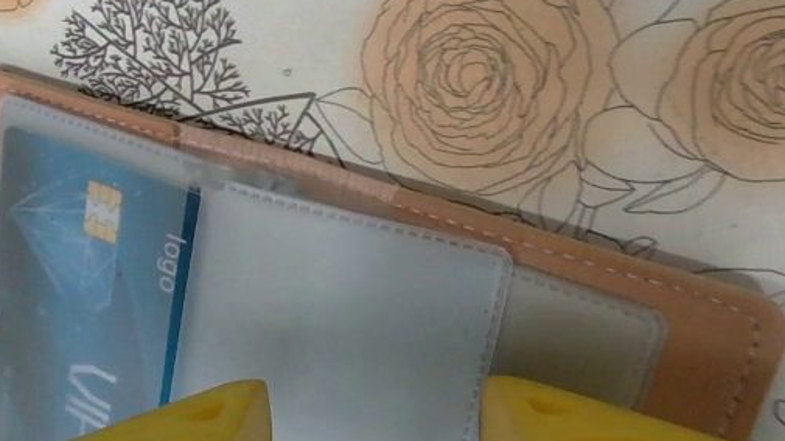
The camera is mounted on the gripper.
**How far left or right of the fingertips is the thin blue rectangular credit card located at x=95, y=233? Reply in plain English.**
The arm's lateral step to align the jaws with the thin blue rectangular credit card located at x=95, y=233 is 5.6cm to the left.

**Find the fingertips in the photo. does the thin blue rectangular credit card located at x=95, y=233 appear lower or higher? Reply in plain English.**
In the photo, the thin blue rectangular credit card located at x=95, y=233 appears higher than the fingertips.

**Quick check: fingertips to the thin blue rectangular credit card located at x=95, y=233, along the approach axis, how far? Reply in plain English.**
For the fingertips to be even with the thin blue rectangular credit card located at x=95, y=233, the arm must advance 3.7cm.

